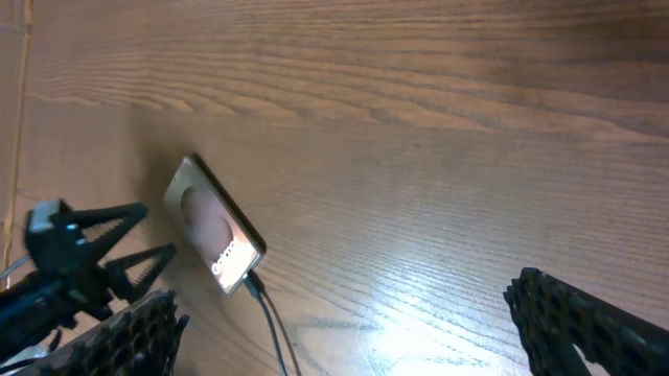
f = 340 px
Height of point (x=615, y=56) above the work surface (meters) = 0.00
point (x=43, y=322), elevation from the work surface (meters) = 0.14
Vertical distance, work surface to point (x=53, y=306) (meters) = 0.14
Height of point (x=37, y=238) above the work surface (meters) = 0.14
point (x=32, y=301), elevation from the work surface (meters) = 0.15
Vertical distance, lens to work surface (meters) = 0.29
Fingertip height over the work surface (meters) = 0.20
